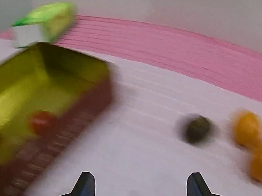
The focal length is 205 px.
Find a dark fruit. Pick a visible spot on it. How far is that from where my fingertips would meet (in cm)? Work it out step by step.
Where the fingertips would meet: at (142, 180), depth ≈ 12.9 cm
Dark fruit: at (197, 128), depth ≈ 20.6 cm
Ahead = object depth − fingertip depth = 20.6 − 12.9 = 7.7 cm
Right of the fingertips ≈ 5.7 cm
Down from the fingertips ≈ -3.2 cm
Straight-line distance = √(ahead² + right² + down²) = √(7.7² + 5.7² + (-3.2)²) = 10.1 cm
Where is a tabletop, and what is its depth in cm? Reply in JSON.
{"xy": [149, 105], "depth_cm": 25.4}
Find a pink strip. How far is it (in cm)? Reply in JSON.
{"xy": [241, 64], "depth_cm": 31.8}
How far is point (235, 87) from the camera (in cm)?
28.0
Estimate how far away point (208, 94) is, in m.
0.267
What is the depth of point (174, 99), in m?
0.260
